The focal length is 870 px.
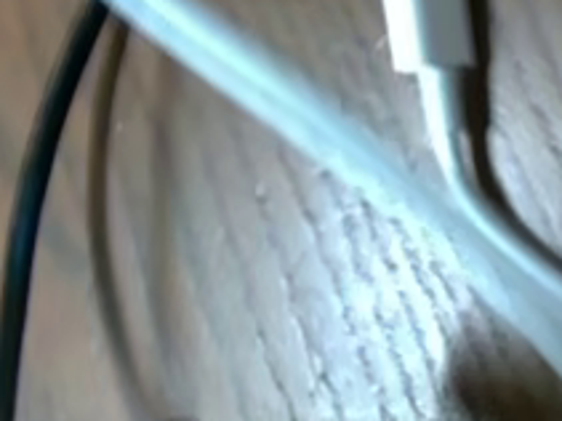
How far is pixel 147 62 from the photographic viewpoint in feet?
0.470

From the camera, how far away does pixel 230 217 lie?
13.4 centimetres

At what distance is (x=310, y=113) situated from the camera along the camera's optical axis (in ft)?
0.404

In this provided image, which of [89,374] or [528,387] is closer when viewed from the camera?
[528,387]

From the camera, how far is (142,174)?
0.477 ft

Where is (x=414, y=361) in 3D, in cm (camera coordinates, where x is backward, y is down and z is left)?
(-11.4, 2.0, -1.8)

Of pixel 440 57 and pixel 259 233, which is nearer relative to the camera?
pixel 440 57

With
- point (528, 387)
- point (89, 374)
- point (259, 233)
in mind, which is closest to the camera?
point (528, 387)

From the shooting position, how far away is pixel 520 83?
103 millimetres

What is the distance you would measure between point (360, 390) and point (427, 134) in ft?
0.120

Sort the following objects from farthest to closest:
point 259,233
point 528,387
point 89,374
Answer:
1. point 89,374
2. point 259,233
3. point 528,387

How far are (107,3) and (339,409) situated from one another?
0.076m

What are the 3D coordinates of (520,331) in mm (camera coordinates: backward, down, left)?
(-104, 15, -30)

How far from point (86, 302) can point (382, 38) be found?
0.239 feet

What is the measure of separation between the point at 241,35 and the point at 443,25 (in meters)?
0.037

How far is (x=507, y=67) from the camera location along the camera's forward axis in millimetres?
104

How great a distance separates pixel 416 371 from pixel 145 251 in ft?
0.174

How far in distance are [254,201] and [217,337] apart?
0.023 m

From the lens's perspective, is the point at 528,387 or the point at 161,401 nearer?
the point at 528,387

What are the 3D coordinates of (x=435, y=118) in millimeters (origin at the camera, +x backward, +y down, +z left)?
(-109, -12, -20)

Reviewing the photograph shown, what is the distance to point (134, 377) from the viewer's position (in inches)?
5.86

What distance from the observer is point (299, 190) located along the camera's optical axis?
0.125 meters

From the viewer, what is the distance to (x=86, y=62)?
0.153 m
